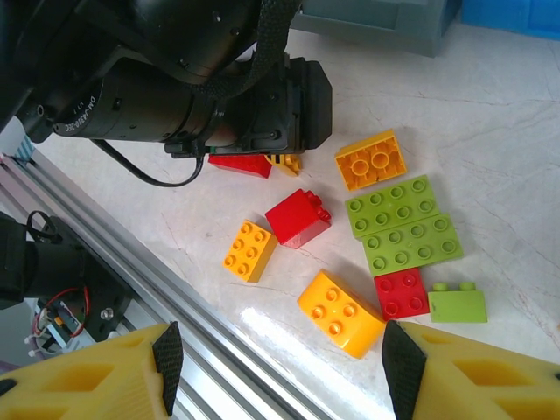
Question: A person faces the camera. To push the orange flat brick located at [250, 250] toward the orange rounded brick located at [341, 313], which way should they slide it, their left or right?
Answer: left

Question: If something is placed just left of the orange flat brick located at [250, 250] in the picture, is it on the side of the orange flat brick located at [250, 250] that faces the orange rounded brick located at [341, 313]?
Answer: no

